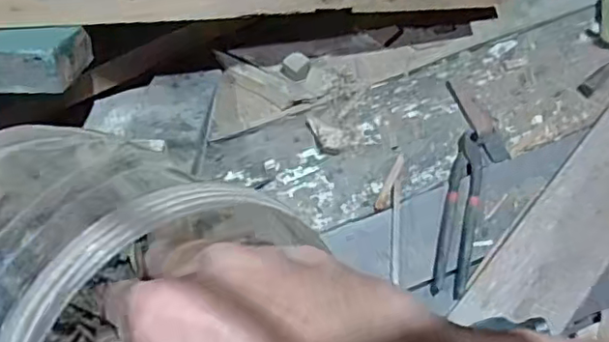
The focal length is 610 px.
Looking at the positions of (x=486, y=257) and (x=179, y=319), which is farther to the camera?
(x=486, y=257)

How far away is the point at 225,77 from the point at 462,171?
1.149 feet

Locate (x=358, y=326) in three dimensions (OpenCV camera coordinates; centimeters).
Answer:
(1.2, 3.3, 13.1)

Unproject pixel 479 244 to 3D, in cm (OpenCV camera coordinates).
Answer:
(21.3, 9.0, 74.1)

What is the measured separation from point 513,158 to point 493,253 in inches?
5.48

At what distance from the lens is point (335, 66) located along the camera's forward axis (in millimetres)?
874

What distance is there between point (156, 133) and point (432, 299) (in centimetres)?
39.4

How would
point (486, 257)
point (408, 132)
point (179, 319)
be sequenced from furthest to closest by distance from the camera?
point (408, 132) > point (486, 257) > point (179, 319)

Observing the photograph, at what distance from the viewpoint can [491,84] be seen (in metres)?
0.87

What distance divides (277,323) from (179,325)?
2.2cm

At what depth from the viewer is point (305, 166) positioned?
0.81m

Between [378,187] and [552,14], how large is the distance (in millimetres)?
407

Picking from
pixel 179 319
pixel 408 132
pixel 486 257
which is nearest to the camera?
pixel 179 319

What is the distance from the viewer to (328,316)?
0.14 meters

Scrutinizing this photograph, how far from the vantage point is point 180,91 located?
33.61 inches

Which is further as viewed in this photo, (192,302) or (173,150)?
(173,150)

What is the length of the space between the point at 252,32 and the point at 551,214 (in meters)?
0.48

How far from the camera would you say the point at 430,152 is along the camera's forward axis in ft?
2.69

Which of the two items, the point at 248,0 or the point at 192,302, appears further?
the point at 248,0

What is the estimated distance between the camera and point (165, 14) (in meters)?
0.72

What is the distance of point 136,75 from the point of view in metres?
0.86

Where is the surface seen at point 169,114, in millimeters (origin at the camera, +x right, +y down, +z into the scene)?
(-177, -74, 800)

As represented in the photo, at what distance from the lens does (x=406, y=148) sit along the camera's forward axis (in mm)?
820
